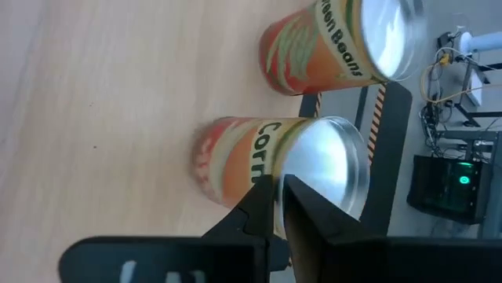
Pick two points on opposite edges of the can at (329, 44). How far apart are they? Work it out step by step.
Physical span ~ 11.5 cm
Edges: (259, 55), (426, 30)
Span in pixels = sqrt((426 - 259)**2 + (55 - 30)**2) = 169 px
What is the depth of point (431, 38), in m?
2.28
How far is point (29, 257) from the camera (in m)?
0.14
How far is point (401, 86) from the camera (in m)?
2.08
